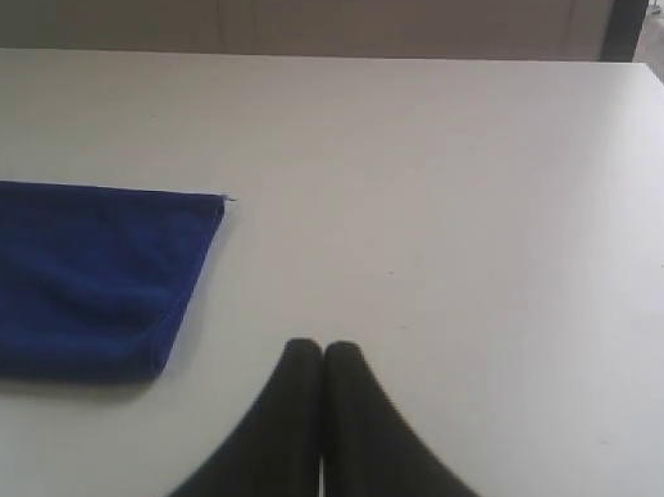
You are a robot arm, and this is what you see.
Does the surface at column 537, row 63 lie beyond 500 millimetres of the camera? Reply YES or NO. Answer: YES.
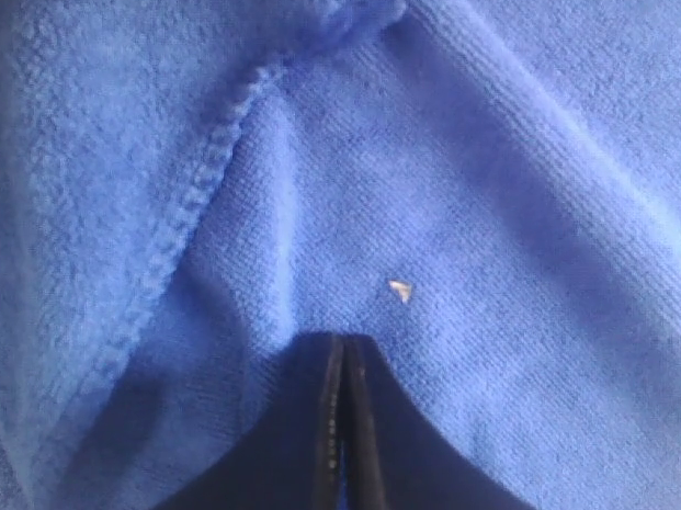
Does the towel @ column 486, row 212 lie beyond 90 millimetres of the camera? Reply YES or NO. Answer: YES.
